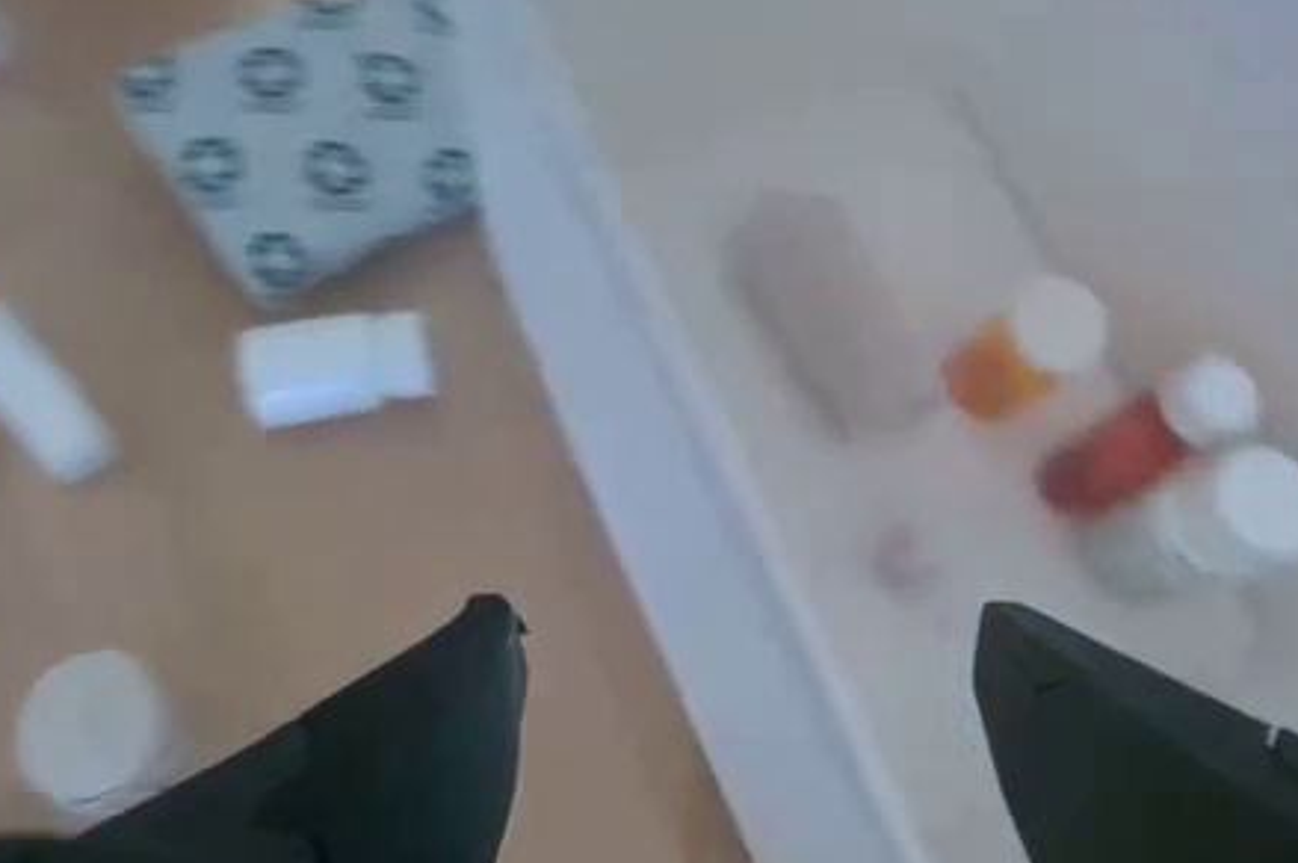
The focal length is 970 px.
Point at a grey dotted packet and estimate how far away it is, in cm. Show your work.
Position in the image: (297, 119)
Edge pixels: (271, 19), (366, 252)
Size in pixels = √((366 - 271)² + (252 - 19)²) = 252 px
Physical size ≈ 10.5 cm
Depth = focal length × physical size / size in pixels = 970 × 10.5 / 252 = 40.4 cm
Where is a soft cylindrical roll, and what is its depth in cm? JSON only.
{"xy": [28, 388], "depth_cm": 36.9}
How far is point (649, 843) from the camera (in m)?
0.375
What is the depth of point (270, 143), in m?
0.390
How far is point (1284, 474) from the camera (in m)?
0.363
